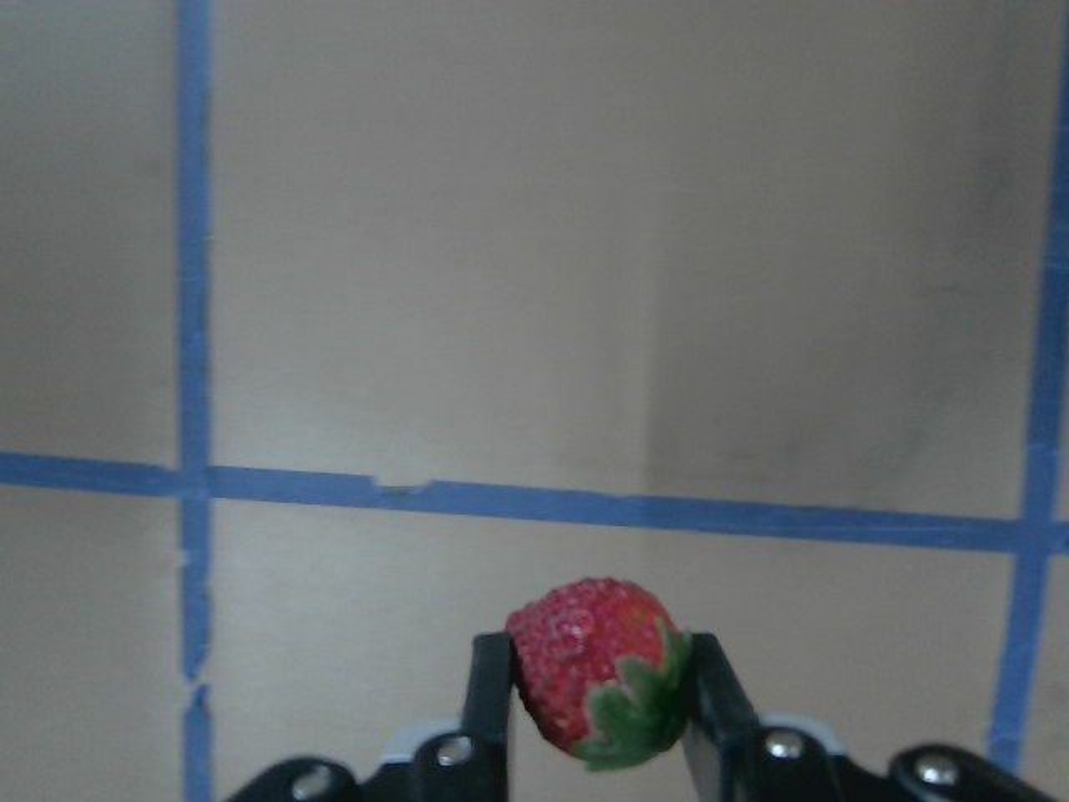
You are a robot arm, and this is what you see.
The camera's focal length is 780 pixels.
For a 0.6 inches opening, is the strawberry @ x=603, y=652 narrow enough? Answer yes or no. No
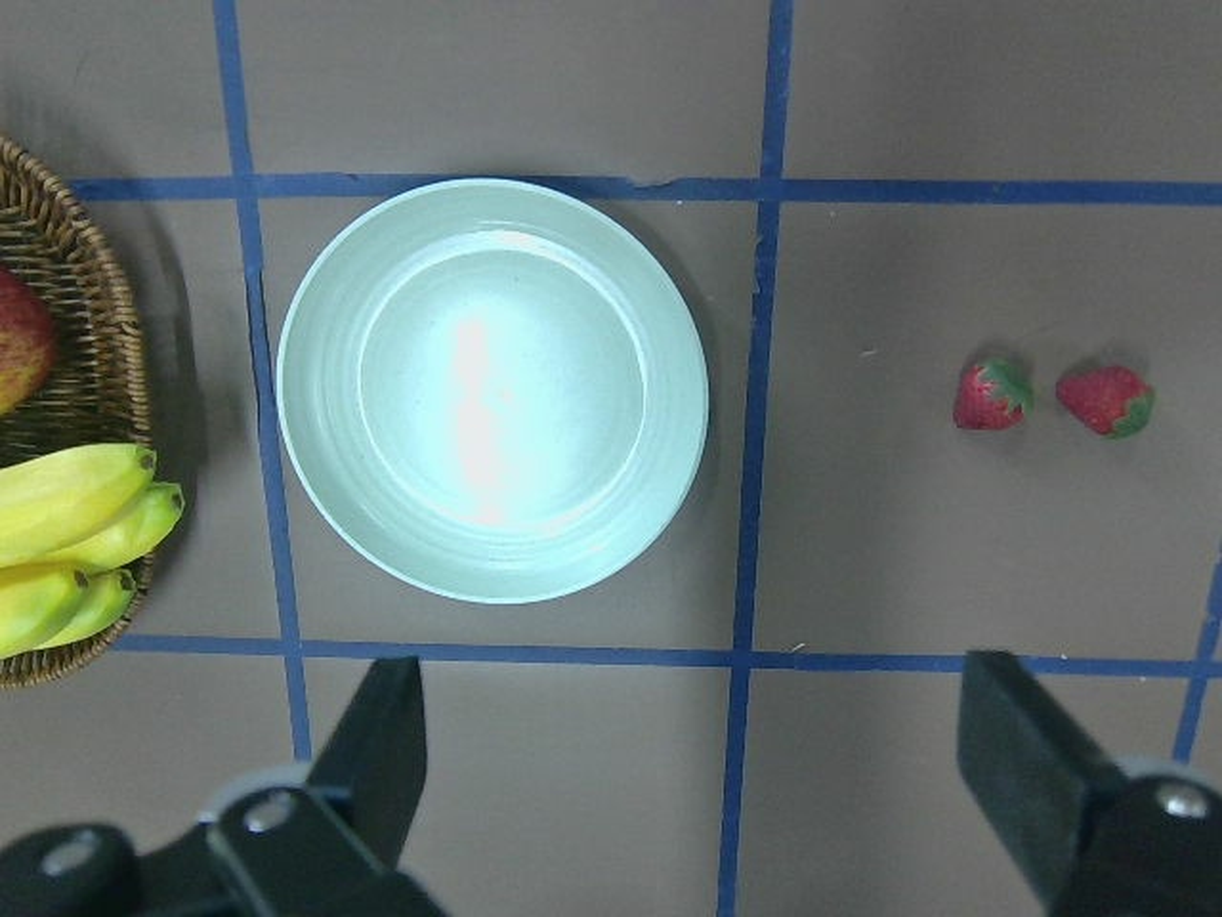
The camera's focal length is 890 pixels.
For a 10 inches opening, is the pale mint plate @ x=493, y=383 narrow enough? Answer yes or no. Yes
